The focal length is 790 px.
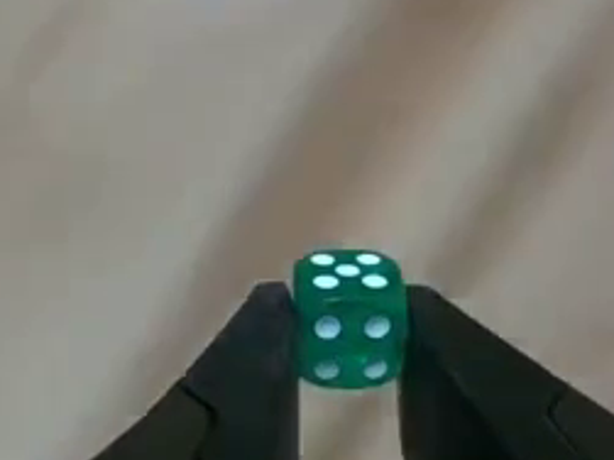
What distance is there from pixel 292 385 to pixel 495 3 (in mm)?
203

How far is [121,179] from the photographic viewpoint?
0.707 ft

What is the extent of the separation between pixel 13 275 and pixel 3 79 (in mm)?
52

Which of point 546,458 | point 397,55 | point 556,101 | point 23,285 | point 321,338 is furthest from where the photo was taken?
point 556,101

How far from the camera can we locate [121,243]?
0.717ft

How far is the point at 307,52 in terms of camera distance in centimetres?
23.1

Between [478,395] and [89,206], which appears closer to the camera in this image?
[478,395]

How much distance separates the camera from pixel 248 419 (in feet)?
0.230

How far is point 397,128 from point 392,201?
0.023 m

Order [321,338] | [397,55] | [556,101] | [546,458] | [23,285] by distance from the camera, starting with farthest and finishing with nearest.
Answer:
[556,101] → [397,55] → [23,285] → [321,338] → [546,458]

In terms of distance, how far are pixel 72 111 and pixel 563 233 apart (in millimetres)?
171

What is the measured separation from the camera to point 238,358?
8.3cm

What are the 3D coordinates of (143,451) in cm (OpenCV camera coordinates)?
(-1.3, 1.8, 6.5)

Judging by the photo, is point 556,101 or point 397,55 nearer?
point 397,55

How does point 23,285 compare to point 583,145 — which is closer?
point 23,285

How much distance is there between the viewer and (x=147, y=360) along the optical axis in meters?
0.228

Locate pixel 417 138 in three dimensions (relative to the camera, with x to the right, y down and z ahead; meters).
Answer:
(0.034, -0.029, 0.250)

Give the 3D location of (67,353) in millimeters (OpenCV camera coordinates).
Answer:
(-67, 34, 218)

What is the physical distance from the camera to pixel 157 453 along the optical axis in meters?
0.064

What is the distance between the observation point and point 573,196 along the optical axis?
279 mm

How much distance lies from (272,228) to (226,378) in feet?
0.520

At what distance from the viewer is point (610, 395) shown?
302 mm
